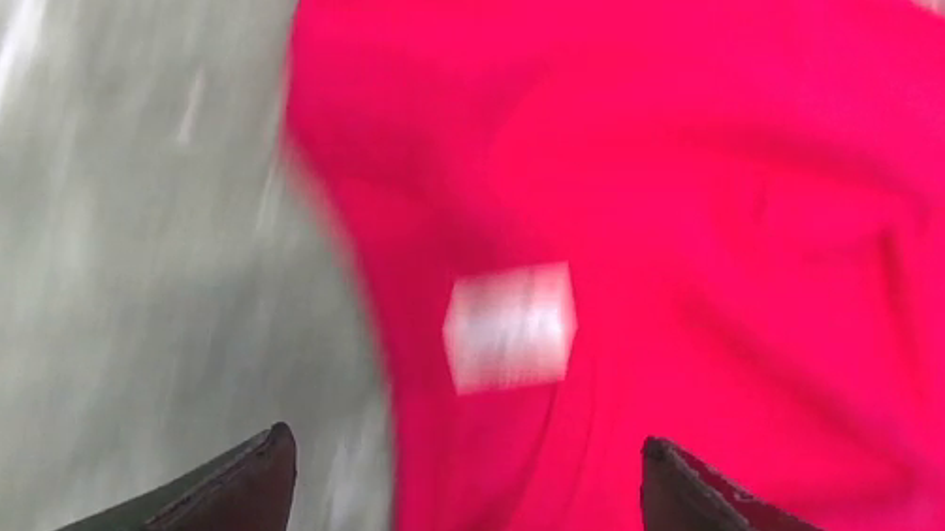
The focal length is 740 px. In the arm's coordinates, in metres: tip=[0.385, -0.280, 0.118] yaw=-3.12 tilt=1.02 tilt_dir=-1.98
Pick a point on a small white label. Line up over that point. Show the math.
Small white label: at (511, 321)
Going straight down, the gripper lands at: (298, 418)
Offset right in the image ≈ 0.078 m
Offset up in the image ≈ 0.033 m
Image right, in the arm's axes = (cos(yaw), sin(yaw)) = (cos(-3.12), sin(-3.12)) = (-1.000, -0.022)
Image up, in the arm's axes = (-sin(yaw), cos(yaw)) = (0.022, -1.000)
Move = offset right × image right + offset up × image up = 0.078 × (-1.000, -0.022) + 0.033 × (0.022, -1.000) = (-0.077, -0.035) m
Goal = tip + move = (0.385, -0.280) + (-0.077, -0.035) = (0.308, -0.315) m
Length of the move = √((-0.077)² + (-0.035)²) = 0.085 m
Lined up to begin with (within 0.02 m)? 0.085 ≥ 0.02, so no
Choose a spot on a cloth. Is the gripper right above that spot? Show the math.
Cloth: at (661, 174)
Going straight down, the gripper lands at: (298, 418)
Offset right in the image ≈ 0.145 m
Offset up in the image ≈ 0.096 m
Image right, in the arm's axes = (cos(yaw), sin(yaw)) = (cos(-3.12), sin(-3.12)) = (-1.000, -0.022)
Image up, in the arm's axes = (-sin(yaw), cos(yaw)) = (0.022, -1.000)
Move = offset right × image right + offset up × image up = 0.145 × (-1.000, -0.022) + 0.096 × (0.022, -1.000) = (-0.143, -0.099) m
Goal = tip + move = (0.385, -0.280) + (-0.143, -0.099) = (0.242, -0.379) m
Length of the move = √((-0.143)² + (-0.099)²) = 0.174 m
Lined up (within 0.02 m)? 0.174 ≥ 0.02, so no
